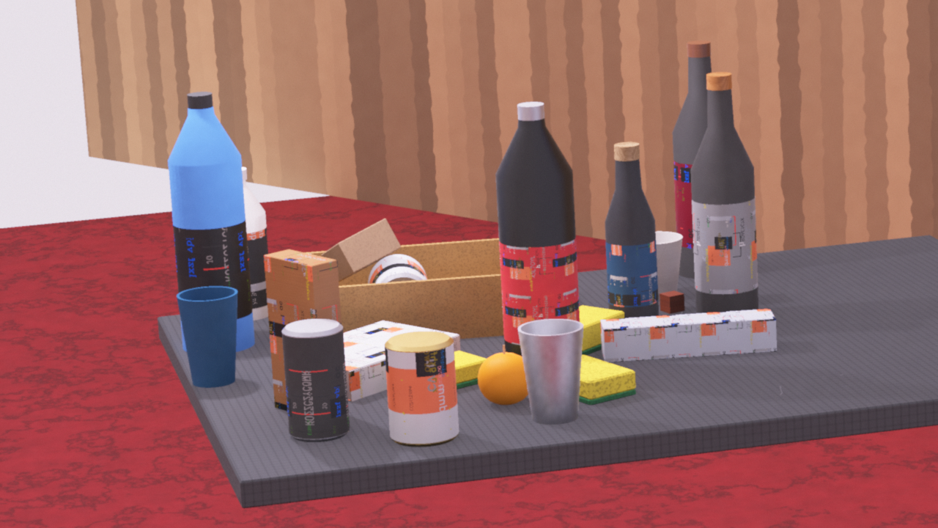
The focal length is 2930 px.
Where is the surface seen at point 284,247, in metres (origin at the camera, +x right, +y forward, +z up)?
(-0.479, 7.625, 0.043)

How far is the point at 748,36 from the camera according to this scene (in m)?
7.036

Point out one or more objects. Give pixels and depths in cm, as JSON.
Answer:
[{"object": "bottle", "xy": [723, 210], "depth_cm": 350.0}, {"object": "cube", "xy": [672, 302], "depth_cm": 360.4}]

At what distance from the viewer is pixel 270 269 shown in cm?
324.8

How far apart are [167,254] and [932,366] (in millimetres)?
4509

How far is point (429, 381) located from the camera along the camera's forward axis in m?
3.096

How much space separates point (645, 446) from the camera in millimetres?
3121

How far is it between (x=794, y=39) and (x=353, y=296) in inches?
141.05

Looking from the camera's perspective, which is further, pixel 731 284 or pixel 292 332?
pixel 731 284

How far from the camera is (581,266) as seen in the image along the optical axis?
23.749 ft

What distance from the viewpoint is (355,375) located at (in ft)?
10.830

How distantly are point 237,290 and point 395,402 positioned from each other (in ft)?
1.184

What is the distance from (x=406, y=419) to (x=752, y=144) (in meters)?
4.084

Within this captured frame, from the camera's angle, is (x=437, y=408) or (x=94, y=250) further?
(x=94, y=250)

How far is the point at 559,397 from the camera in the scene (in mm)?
3160

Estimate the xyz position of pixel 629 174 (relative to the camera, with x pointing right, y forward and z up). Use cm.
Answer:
(18.9, 346.6, 10.5)

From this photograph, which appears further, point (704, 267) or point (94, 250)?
point (94, 250)

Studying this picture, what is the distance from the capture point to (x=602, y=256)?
24.060 ft
